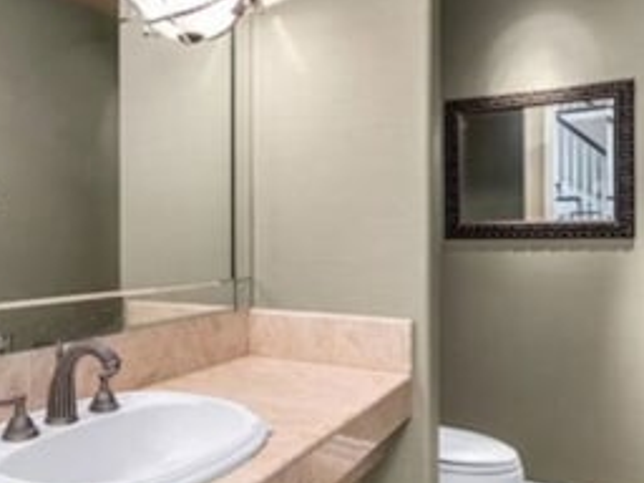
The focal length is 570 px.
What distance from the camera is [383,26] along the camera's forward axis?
1.67m

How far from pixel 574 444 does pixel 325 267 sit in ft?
4.93

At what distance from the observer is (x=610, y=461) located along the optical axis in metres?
2.49

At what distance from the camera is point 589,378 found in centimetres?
251

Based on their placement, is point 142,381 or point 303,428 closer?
point 303,428

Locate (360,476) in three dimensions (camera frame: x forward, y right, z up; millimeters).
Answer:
(1586, 90, -643)

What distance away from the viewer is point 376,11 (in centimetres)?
168

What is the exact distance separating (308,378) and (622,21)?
1.94 m

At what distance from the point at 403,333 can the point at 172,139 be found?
2.88 feet

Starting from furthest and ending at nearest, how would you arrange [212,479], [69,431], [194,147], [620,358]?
1. [620,358]
2. [194,147]
3. [69,431]
4. [212,479]

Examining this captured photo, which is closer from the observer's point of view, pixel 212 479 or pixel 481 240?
pixel 212 479

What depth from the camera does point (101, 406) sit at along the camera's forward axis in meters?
1.17

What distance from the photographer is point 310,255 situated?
1.77 meters

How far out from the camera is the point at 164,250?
1619 mm

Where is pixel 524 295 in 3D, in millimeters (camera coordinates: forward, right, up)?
(2599, 838, -237)

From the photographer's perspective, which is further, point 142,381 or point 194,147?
point 194,147

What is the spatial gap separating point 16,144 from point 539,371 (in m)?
2.25

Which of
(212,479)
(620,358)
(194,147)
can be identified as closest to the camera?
(212,479)

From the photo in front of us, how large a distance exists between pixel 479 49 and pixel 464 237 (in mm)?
837

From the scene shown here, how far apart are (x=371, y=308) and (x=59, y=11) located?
1130mm

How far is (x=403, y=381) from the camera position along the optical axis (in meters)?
1.59

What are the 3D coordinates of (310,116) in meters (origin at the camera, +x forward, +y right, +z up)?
(1.76, -0.05, 0.38)

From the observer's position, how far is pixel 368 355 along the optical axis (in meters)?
1.67
